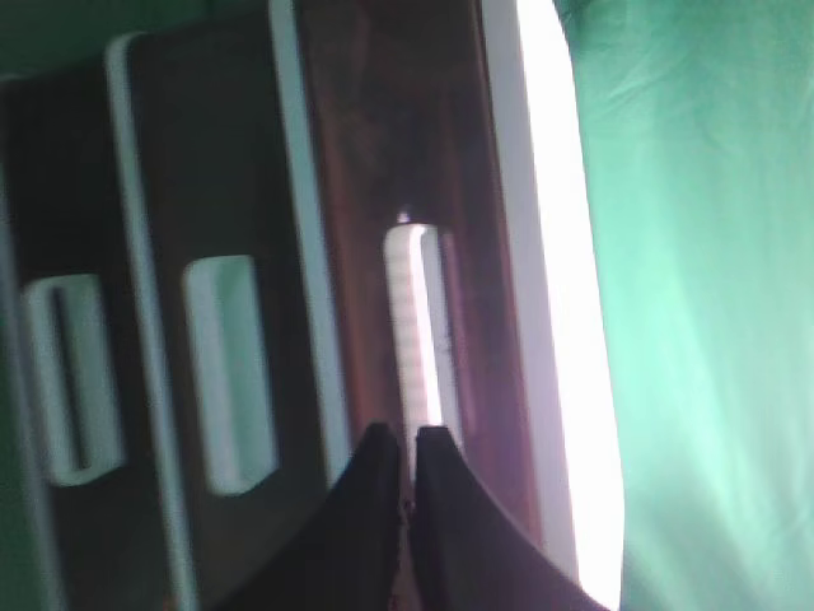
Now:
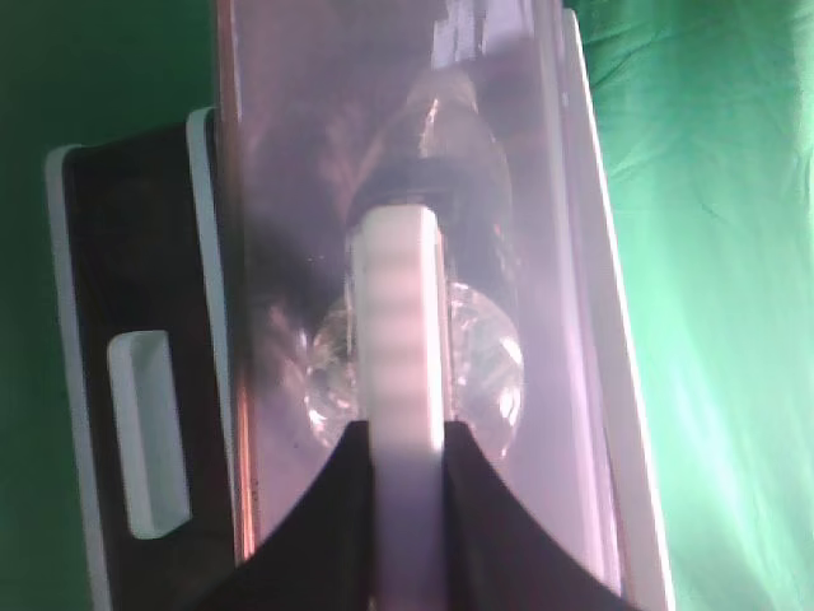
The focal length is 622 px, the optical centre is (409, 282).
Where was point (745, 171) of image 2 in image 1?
[756, 96]
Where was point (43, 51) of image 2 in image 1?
out of view
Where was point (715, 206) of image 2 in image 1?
[718, 137]
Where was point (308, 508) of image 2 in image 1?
on the gripper
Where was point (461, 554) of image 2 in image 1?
on the gripper
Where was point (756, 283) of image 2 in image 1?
[757, 224]
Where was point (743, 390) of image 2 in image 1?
[733, 340]
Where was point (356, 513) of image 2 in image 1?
on the gripper
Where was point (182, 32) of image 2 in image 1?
out of view
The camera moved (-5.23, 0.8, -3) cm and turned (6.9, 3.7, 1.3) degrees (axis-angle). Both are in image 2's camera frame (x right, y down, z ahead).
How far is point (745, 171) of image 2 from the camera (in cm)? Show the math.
In image 1: (756, 96)
Lens distortion: small
With the camera's turn undone = (756, 96) rotated by (-6.9, -3.7, -1.3) degrees = (693, 173)
Shift in x = 693 - 745 = -52 px
Pixels from centre = 693 - 409 = 284 px
Depth = (focal length × move right - pixels from centre × move ahead) / shift = (622 × (-5.23) - 284 × (-3)) / (-52) = (-3253.06 - (-852)) / (-52) = -2401.06 / (-52) = 46.2 cm
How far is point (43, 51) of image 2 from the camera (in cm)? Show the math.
In image 1: out of view, so can't triangulate
Depth by eye ≈ 37.6 cm
